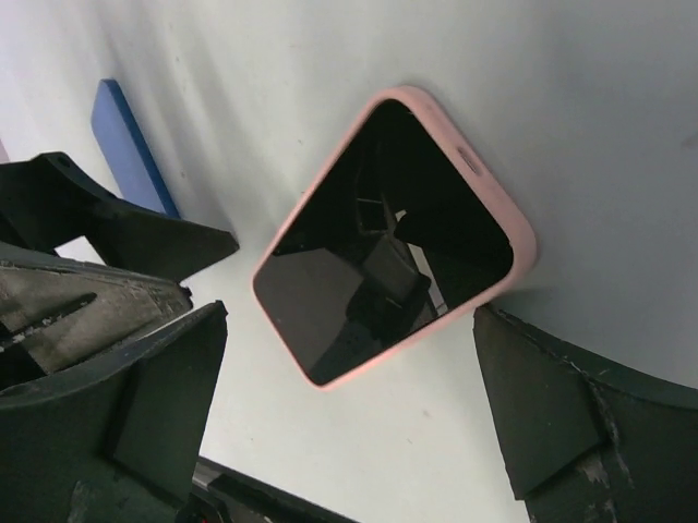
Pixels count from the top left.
A straight line from the surface at (510, 82) to the surface at (299, 436) would be 25.4 cm long.
Comparing the surface at (510, 82) and the surface at (299, 436), the smaller distance from the camera belongs to the surface at (510, 82).
From the surface at (167, 145) to the surface at (572, 186) it is 25.5 cm.
The estimated distance from the surface at (261, 434) to the surface at (407, 71) is 29.3 cm.
Comparing the surface at (167, 145) with the surface at (572, 186), the nearer to the camera is the surface at (572, 186).
In this image, the depth of the surface at (24, 126) is roughly 54.6 cm.
